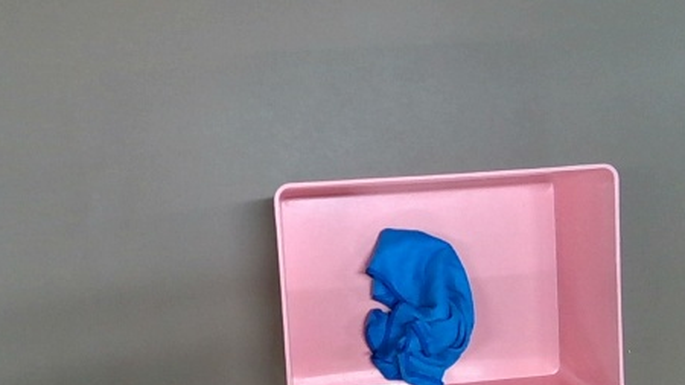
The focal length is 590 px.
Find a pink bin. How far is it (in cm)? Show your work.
Position in the image: (533, 235)
Edge pixels: (283, 315), (619, 294)
Size in the image = sqrt((619 - 283)^2 + (315 - 294)^2) = 337 px
Actual size: about 33.3 cm
Depth = focal length * actual size / size in the image = 590 * 33.3 / 337 = 58.3 cm
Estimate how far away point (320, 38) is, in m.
0.617
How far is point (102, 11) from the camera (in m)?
0.602
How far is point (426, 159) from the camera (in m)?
0.633
